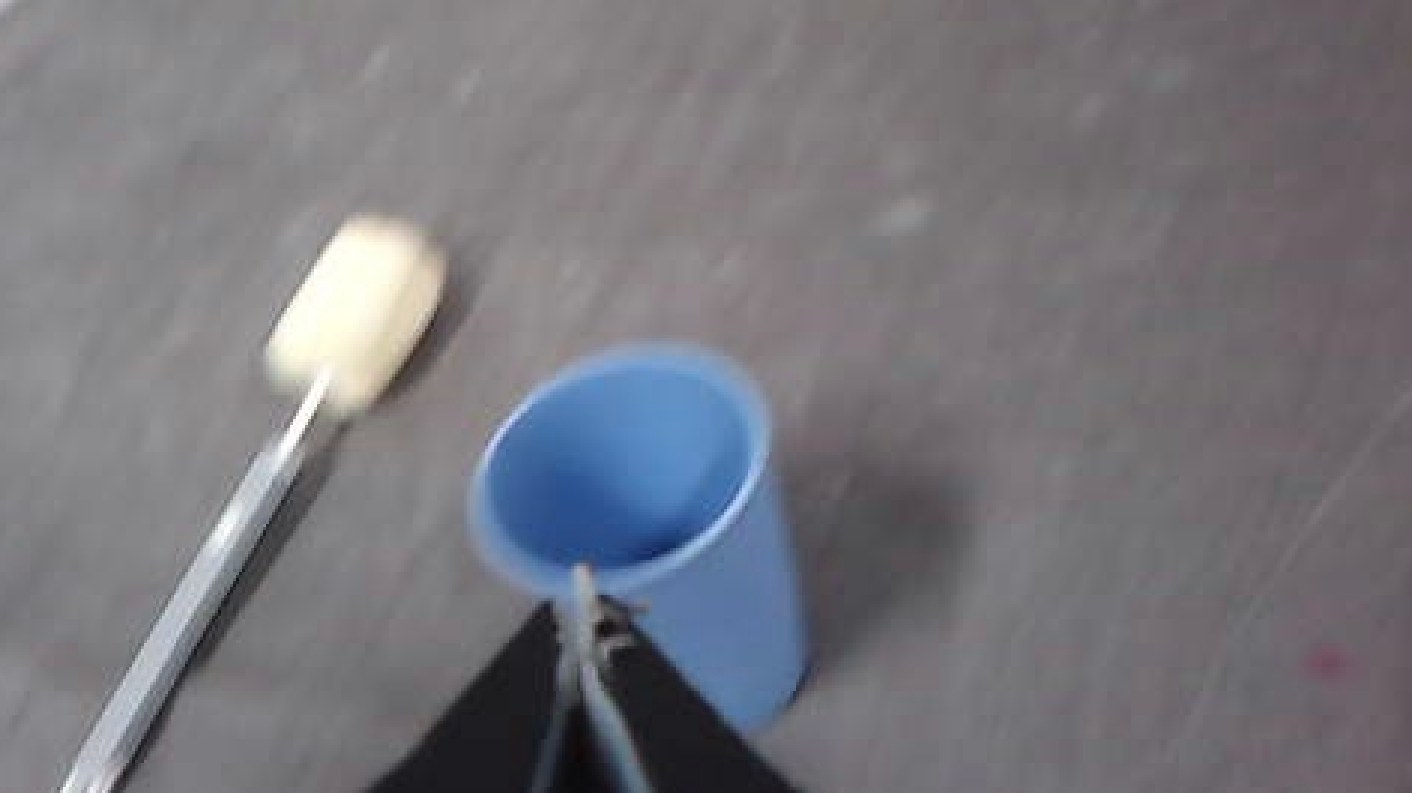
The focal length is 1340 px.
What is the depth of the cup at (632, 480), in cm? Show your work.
Actual size ≈ 9.6 cm
Edge pixels: (518, 407), (798, 586)
Size in pixels = √((798 - 518)² + (586 - 407)²) = 332 px
Depth = focal length × actual size / size in pixels = 1340 × 9.6 / 332 = 38.7 cm
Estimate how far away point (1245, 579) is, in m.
0.394
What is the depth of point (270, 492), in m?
0.553
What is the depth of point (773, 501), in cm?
36.4
